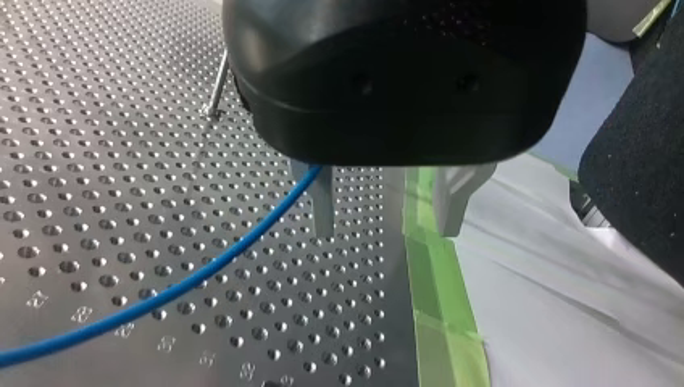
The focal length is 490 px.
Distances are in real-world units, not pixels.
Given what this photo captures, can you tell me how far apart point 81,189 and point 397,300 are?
210 mm

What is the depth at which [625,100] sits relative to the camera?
0.802 meters

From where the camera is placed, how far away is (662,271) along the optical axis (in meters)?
0.652

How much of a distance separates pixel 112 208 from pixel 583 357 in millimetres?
350

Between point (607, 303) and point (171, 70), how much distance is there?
489 millimetres

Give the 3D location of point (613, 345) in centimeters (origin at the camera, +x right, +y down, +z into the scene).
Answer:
(22.4, 11.6, 41.4)

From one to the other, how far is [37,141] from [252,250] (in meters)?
0.154

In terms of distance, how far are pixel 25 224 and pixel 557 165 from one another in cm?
83.5

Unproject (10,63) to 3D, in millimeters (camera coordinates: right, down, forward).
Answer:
(-262, -113, 380)

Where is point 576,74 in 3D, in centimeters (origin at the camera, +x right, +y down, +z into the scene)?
(51.2, -29.9, 110.0)

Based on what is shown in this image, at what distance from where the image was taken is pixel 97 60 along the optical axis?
449 millimetres

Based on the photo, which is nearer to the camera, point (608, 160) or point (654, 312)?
point (654, 312)

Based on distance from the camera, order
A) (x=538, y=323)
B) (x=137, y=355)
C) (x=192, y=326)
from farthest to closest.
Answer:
1. (x=538, y=323)
2. (x=192, y=326)
3. (x=137, y=355)

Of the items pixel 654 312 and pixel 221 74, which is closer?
pixel 221 74

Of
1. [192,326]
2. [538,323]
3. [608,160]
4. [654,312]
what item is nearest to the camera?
[192,326]

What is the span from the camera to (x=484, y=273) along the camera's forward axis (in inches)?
16.47

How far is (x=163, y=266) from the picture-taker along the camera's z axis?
271 millimetres

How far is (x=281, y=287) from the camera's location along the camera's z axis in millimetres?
295

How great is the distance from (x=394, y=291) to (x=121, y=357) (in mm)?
181

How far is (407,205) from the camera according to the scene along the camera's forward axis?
1.515 feet

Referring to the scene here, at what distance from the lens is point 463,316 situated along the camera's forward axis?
34.9 cm

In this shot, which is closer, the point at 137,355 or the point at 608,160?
the point at 137,355

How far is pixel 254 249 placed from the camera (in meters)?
0.314
